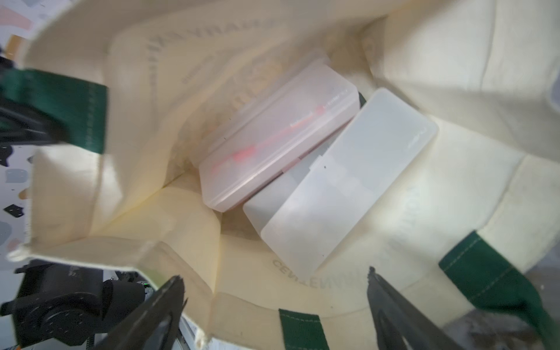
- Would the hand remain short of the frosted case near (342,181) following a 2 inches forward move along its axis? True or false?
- True
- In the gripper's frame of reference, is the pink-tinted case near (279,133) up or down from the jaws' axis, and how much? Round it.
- Up: 1 inch
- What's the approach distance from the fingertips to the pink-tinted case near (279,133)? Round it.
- 6 inches
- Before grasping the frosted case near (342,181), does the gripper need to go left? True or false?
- False
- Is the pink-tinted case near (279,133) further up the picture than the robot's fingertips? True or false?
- True
